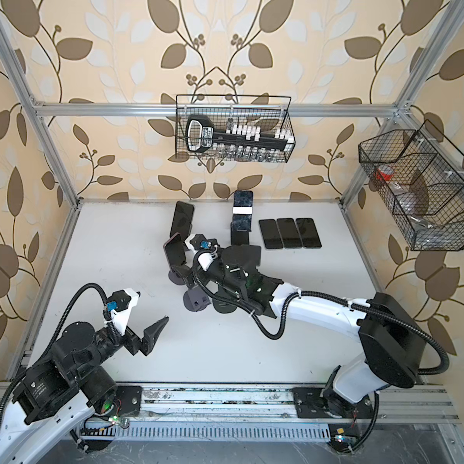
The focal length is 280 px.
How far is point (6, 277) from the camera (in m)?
0.840
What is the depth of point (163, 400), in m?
0.765
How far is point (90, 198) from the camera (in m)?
1.270
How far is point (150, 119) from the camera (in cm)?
97.6
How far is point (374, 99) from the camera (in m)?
0.921
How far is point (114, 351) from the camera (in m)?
0.573
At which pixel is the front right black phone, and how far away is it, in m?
(271, 234), 1.108 m
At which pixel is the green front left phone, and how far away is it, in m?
(290, 236), 1.106 m
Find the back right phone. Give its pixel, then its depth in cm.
(243, 200), 103.0 cm
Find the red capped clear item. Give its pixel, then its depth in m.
(384, 173), 0.894 m
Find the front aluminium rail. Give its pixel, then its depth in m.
(169, 413), 0.738 m
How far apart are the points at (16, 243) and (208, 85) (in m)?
0.773
